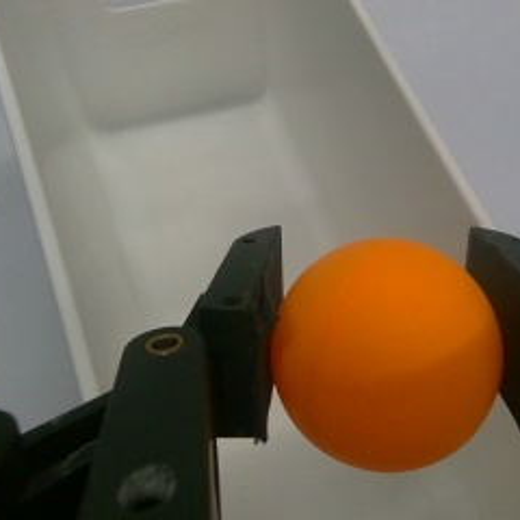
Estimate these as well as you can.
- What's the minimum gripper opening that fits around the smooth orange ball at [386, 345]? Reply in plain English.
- My estimate is 4.2 cm.
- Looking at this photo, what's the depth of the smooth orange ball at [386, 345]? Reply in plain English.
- I'd say 8.0 cm.
